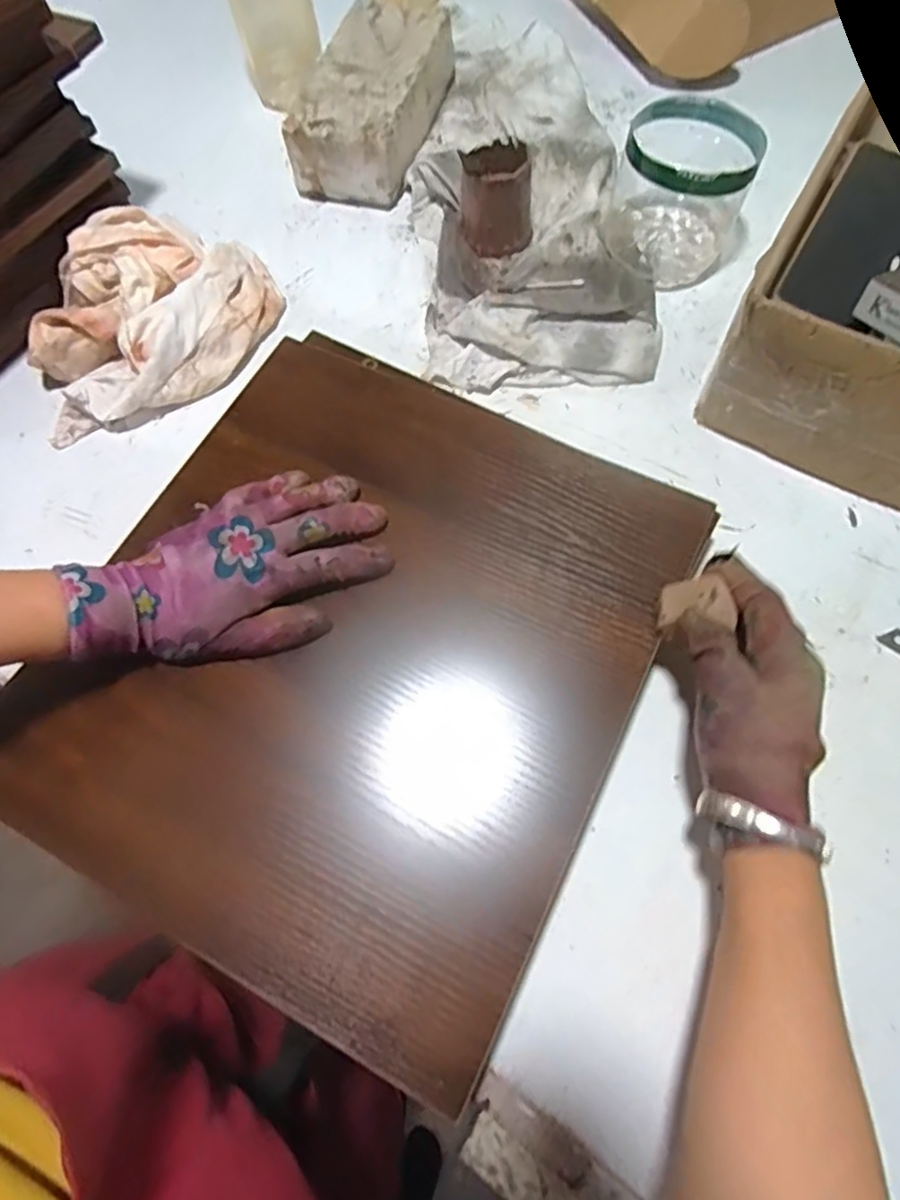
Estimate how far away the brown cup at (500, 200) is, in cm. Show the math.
Edge pixels: (494, 142), (497, 259)
Physical size ~ 10.1 cm
Size in the image = sqrt((497 - 494)**2 + (259 - 142)**2) = 117 px
Focal length ~ 630 px
Depth = focal length * physical size / size in the image = 630 * 10.1 / 117 = 54.4 cm
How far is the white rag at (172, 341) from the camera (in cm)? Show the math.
Edge pixels: (29, 325), (277, 323)
Physical size ~ 20.6 cm
Size in the image = sqrt((277 - 29)**2 + (325 - 323)**2) = 248 px
Depth = focal length * physical size / size in the image = 630 * 20.6 / 248 = 52.3 cm
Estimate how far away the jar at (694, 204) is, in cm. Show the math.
Edge pixels: (691, 94), (691, 286)
Physical size ~ 15.9 cm
Size in the image = 286 - 94 = 192 px
Depth = focal length * physical size / size in the image = 630 * 15.9 / 192 = 52.2 cm
